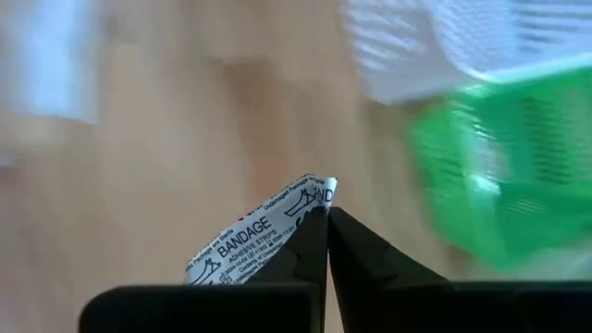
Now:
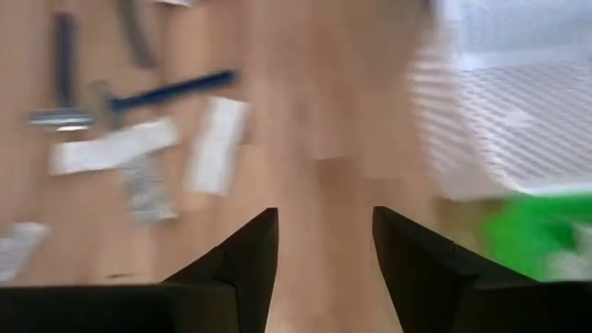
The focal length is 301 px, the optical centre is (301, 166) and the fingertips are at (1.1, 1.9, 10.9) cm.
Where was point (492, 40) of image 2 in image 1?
out of view
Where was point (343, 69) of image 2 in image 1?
out of view
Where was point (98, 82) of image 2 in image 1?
out of view
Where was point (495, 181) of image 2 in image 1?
[453, 64]
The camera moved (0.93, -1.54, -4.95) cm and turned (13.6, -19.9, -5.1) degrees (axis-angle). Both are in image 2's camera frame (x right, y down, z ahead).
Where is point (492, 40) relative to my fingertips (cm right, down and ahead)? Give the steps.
Same point in image 1: out of view, so can't triangulate
Estimated depth ≈ 25.4 cm
Right of the camera ≈ 16.4 cm
Down from the camera ≈ -10.8 cm
From the fingertips = (right, down, depth) - fingertips = (16.4, -10.8, 25.4) - (1.1, 1.9, 10.9) = (15.3, -12.7, 14.5) cm
Is that point where the fingertips would close? no
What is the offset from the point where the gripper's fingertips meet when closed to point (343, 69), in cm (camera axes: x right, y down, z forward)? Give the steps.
Same point in image 1: out of view, so can't triangulate
Estimated depth ≈ 27.4 cm
Right of the camera = (x - centre x) * depth / focal length = (343 - 301) * 27.4 / 301 = 3.8 cm
Down from the camera = (y - centre y) * depth / focal length = (69 - 166) * 27.4 / 301 = -8.8 cm
From the fingertips = (right, down, depth) - fingertips = (3.8, -8.8, 27.4) - (1.1, 1.9, 10.9) = (2.7, -10.7, 16.5) cm
Is that point where the fingertips would close? no
